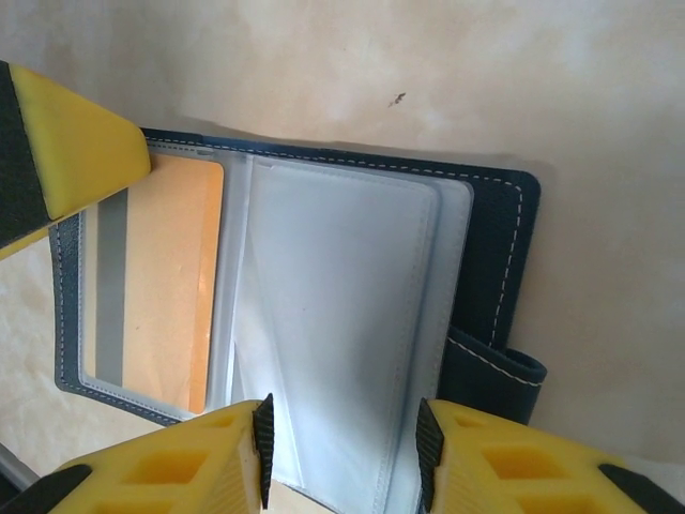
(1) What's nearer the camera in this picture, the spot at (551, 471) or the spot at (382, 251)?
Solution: The spot at (551, 471)
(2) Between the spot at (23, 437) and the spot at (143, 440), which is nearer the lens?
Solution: The spot at (143, 440)
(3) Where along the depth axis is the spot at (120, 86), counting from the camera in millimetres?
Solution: Around 162 millimeters
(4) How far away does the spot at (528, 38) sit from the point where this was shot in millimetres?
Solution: Around 94 millimeters
